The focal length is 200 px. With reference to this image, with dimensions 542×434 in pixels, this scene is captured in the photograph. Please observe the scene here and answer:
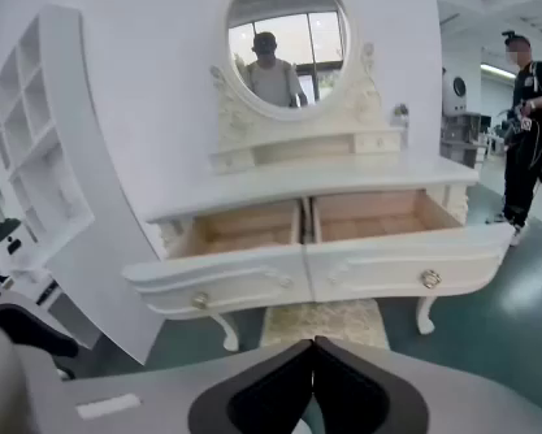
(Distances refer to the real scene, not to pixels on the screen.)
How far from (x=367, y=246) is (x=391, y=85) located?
0.747 metres

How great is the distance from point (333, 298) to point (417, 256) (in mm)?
144

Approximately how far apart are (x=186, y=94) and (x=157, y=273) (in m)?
0.767

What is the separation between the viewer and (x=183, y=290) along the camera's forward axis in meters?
0.310

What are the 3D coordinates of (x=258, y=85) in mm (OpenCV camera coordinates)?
(-70, -514, 727)

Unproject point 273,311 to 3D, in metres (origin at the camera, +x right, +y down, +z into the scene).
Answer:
(-0.001, 0.275, 0.545)

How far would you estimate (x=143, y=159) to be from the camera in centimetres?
91.9

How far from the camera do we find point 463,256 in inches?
7.80

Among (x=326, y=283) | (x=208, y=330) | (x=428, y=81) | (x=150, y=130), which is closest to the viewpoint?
(x=326, y=283)

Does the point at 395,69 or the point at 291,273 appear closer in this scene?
the point at 291,273

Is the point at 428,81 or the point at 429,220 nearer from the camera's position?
the point at 429,220

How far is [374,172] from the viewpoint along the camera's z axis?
472mm

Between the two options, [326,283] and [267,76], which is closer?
[326,283]

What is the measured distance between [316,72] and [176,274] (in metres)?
0.805

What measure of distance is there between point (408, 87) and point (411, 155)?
28.4 cm

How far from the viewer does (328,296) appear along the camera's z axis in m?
0.279

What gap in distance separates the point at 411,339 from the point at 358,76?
1183mm

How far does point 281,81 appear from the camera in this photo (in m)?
0.710

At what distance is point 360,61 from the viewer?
1.952 ft

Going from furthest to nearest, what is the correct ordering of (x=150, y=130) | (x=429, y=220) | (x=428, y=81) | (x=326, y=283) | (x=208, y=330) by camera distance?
(x=208, y=330)
(x=150, y=130)
(x=428, y=81)
(x=429, y=220)
(x=326, y=283)

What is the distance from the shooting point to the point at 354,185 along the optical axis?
0.412 m

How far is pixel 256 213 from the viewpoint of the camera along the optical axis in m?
0.558

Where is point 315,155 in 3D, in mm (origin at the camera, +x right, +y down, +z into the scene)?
(166, -246, 756)
